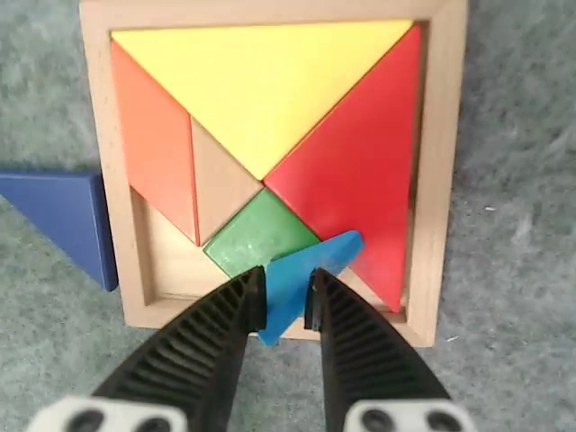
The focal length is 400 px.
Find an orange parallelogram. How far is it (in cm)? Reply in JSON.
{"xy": [151, 144], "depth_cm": 15.4}
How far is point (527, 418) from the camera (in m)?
0.167
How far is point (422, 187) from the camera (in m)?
0.146
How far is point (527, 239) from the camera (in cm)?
14.7
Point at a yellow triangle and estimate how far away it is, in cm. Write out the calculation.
Pixel: (262, 81)
Edge pixels: (262, 25), (268, 173)
Apparent span = √((268 - 262)² + (173 - 25)²) = 148 px
Real span ≈ 5.0 cm
Depth = focal length × real span / apparent span = 400 × 5.0 / 148 = 13.5 cm
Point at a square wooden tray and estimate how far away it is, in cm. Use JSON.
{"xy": [433, 179], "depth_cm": 14.4}
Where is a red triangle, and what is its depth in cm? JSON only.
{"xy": [364, 175], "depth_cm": 14.5}
